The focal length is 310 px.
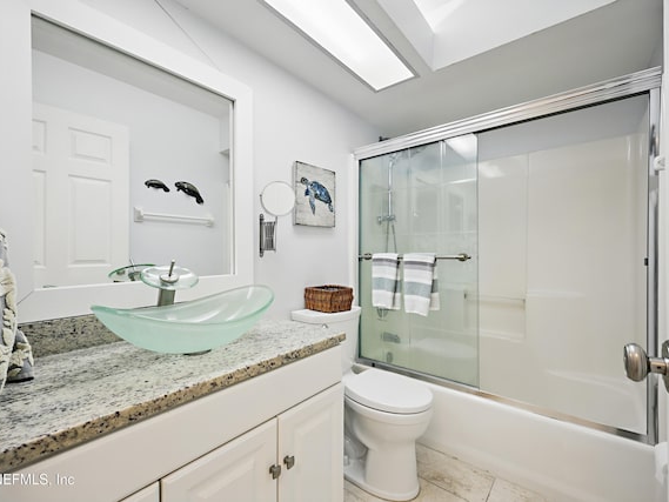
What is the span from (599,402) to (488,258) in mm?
1082

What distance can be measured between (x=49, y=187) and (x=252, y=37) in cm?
109

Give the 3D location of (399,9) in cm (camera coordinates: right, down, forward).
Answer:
(28, -105, 135)

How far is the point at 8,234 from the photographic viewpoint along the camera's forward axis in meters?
0.82

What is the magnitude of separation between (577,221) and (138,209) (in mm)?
2542

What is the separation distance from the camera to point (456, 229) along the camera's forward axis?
1.85 meters

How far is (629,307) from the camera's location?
1929 mm

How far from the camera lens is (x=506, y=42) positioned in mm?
1471

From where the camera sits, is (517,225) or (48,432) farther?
(517,225)

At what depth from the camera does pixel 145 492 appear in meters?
0.59

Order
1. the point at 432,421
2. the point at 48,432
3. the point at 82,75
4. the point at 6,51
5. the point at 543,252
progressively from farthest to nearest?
the point at 543,252 → the point at 432,421 → the point at 82,75 → the point at 6,51 → the point at 48,432

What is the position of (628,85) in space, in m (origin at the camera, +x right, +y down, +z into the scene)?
(1.23, -0.69, 1.34)

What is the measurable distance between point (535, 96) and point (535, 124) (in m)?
0.28

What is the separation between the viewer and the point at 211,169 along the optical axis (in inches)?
52.5

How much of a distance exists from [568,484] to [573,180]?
1.77m

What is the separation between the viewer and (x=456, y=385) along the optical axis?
1740 mm

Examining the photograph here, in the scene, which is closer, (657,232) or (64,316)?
(64,316)

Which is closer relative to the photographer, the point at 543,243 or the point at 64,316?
the point at 64,316

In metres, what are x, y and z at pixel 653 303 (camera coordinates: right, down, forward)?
(1.28, 0.21, 1.30)

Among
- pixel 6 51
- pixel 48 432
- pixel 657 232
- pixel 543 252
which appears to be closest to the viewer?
pixel 48 432

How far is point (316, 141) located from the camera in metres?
1.91

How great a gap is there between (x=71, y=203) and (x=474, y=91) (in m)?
2.14

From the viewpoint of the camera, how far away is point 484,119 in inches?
66.9
